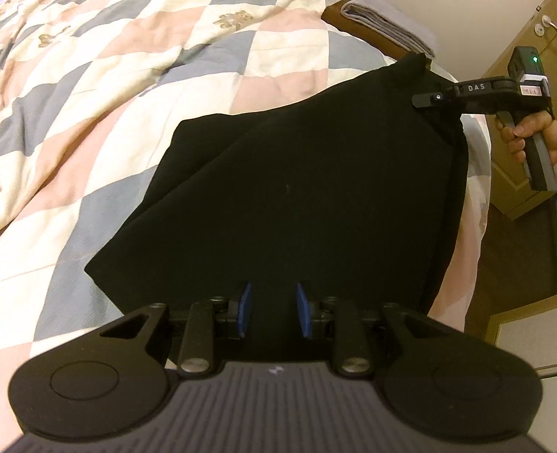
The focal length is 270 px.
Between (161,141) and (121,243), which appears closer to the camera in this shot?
(121,243)

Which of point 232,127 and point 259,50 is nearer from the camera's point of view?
point 232,127

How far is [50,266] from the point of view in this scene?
170 mm

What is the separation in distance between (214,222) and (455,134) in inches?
12.37

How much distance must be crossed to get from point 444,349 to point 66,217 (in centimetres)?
27.6

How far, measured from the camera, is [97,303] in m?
0.166

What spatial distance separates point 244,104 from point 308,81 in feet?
0.361

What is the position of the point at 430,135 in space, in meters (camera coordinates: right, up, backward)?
(0.175, 0.104, -0.266)

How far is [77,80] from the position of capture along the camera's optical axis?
24.8cm

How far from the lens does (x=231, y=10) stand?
1.219ft

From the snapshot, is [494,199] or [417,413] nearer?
[417,413]

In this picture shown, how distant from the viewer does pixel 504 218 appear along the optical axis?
1258 mm

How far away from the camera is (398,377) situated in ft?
0.176

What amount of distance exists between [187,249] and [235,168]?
67 millimetres

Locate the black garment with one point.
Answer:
(300, 191)

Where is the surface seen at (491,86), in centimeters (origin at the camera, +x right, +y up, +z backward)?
(23.6, 15.4, -20.1)

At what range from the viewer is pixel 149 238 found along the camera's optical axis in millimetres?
168

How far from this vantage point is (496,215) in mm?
1239
